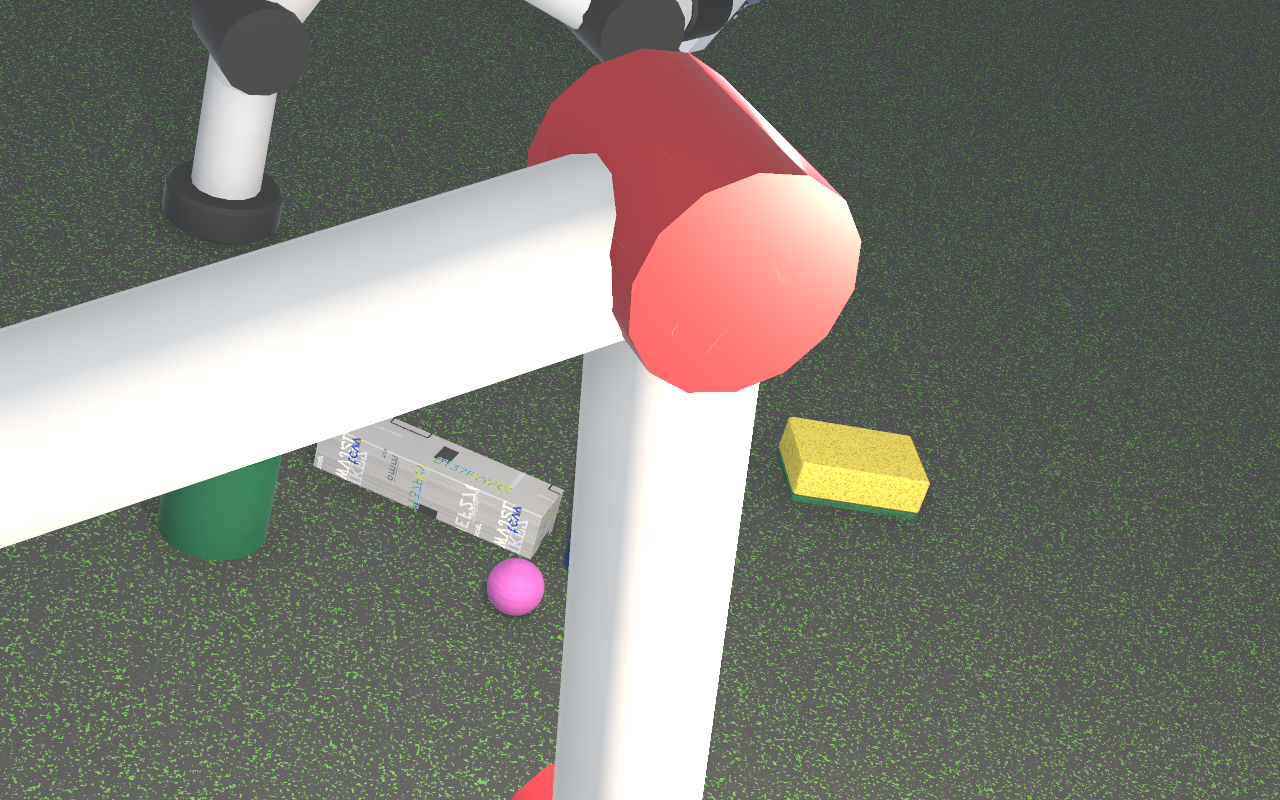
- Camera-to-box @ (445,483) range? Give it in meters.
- 1.37 meters
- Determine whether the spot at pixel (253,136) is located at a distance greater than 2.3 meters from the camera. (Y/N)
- N
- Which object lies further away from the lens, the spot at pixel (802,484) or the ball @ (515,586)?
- the spot at pixel (802,484)
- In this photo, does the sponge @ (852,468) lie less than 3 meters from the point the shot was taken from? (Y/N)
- Y
